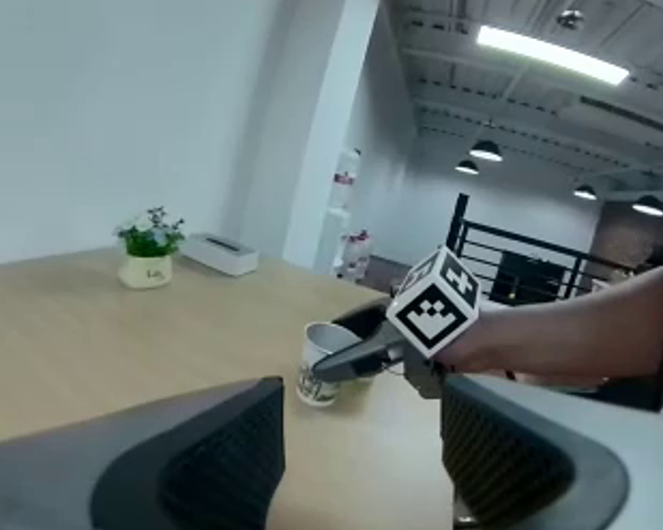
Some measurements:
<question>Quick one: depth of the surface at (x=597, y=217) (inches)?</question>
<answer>Roughly 155.5 in.</answer>
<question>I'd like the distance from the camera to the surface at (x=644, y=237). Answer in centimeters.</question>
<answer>Somewhere near 373.0 cm.</answer>
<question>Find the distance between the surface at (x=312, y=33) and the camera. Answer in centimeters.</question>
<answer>Depth: 121.7 cm.</answer>
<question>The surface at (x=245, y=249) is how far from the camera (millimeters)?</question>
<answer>Around 987 mm.</answer>
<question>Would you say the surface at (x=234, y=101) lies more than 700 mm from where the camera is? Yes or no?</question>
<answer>yes</answer>
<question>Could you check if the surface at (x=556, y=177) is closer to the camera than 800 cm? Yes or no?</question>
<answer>yes</answer>
